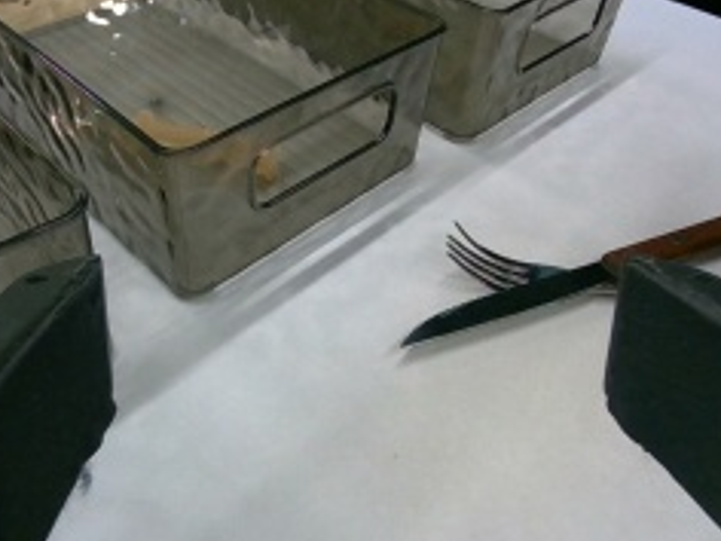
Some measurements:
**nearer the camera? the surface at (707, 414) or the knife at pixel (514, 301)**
The surface at (707, 414) is closest.

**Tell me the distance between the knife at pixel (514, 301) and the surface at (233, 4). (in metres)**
Approximately 0.251 metres.

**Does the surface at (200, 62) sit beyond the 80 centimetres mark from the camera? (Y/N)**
N.

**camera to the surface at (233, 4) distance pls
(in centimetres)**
Somewhere near 39.3 centimetres.

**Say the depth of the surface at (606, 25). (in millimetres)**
The camera is 410 millimetres from the surface at (606, 25).

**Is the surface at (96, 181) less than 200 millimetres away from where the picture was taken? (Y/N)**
N.

